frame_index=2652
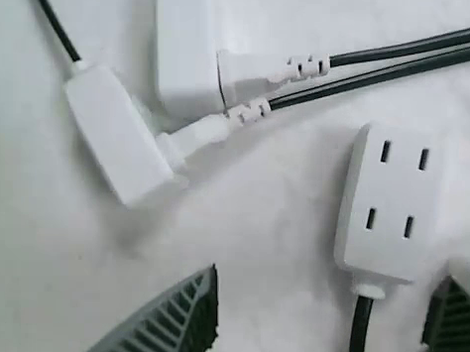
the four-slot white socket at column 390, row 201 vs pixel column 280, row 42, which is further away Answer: Pixel column 280, row 42.
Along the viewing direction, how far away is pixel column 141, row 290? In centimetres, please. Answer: 17.3 cm.
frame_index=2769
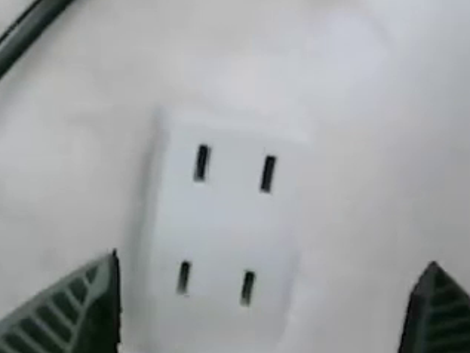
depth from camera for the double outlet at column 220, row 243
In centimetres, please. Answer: 13.0 cm.
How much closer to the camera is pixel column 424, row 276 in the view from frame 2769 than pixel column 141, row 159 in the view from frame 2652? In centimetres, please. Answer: 2.5 cm.
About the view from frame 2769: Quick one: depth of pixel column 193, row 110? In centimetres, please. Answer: 13.7 cm.
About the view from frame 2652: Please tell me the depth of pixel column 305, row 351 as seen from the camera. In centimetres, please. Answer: 16.3 cm.
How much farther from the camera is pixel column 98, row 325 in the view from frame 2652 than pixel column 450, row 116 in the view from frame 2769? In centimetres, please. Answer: 3.2 cm.
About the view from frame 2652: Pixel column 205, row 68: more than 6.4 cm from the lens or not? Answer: Yes.
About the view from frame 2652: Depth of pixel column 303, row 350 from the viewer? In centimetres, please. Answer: 16.3 cm.
